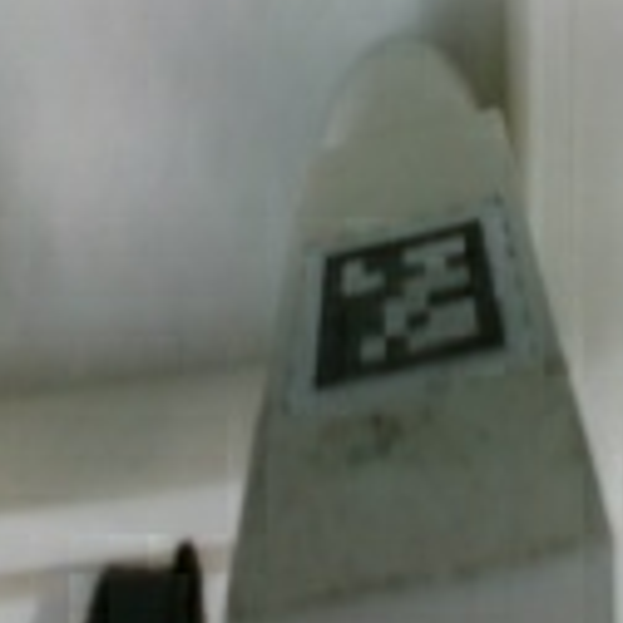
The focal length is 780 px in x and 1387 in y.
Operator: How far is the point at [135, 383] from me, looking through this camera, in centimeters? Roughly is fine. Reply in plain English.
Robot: In camera coordinates, the point at [135, 383] has a depth of 16 centimeters.
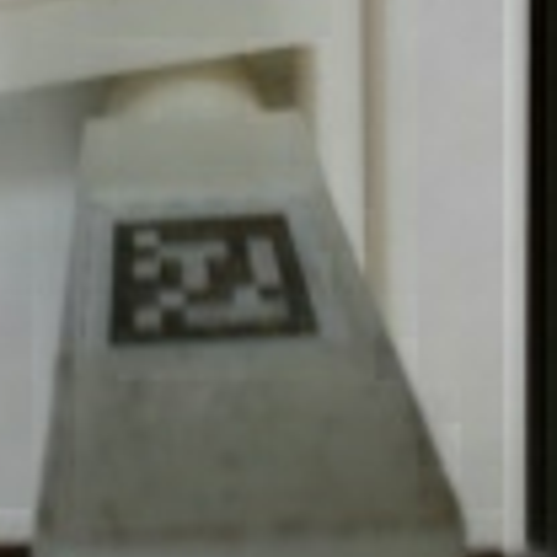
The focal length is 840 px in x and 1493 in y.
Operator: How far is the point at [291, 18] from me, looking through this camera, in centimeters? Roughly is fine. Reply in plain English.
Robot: In camera coordinates, the point at [291, 18] has a depth of 12 centimeters.
